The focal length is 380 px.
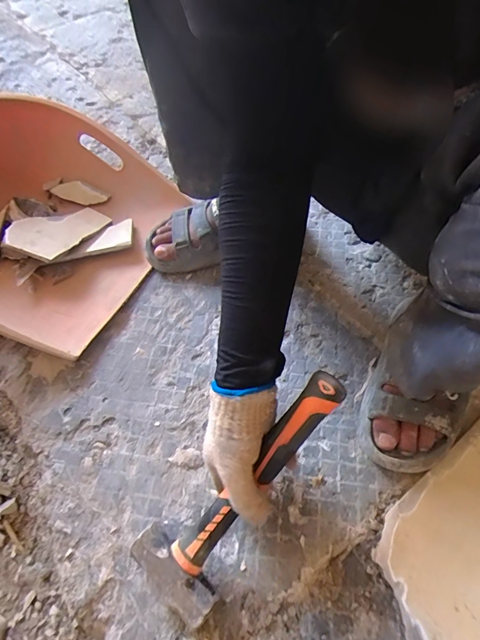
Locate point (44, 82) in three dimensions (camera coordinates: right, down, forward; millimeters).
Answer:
(-553, -671, 1065)

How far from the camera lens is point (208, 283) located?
0.629m

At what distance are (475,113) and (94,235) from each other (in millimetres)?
616

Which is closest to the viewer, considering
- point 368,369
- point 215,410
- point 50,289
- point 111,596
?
point 215,410

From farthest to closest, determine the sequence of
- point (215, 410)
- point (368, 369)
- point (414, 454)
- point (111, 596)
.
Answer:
1. point (368, 369)
2. point (414, 454)
3. point (111, 596)
4. point (215, 410)

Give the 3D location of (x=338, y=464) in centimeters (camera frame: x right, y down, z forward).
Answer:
(12.3, 18.1, 46.9)

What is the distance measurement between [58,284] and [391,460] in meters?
0.564

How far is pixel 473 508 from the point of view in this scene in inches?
17.03

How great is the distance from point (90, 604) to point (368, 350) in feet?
1.512

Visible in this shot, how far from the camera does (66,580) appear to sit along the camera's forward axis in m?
0.413

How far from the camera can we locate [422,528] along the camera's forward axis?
1.380ft

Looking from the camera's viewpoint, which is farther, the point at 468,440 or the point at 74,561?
the point at 468,440

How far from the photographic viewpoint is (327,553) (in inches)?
16.54

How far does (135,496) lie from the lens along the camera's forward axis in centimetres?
45.6

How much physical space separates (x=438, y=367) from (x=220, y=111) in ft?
1.162

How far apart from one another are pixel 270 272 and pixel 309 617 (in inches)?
14.25

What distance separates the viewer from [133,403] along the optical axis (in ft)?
1.698

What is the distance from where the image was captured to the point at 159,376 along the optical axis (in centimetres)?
54.2

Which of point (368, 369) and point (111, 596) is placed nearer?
point (111, 596)

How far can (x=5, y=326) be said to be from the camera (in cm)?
52.6

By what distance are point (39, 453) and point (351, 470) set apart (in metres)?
0.400

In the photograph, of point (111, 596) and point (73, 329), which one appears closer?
point (111, 596)

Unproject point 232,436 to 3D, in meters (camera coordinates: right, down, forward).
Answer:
(-0.007, 0.110, 0.355)
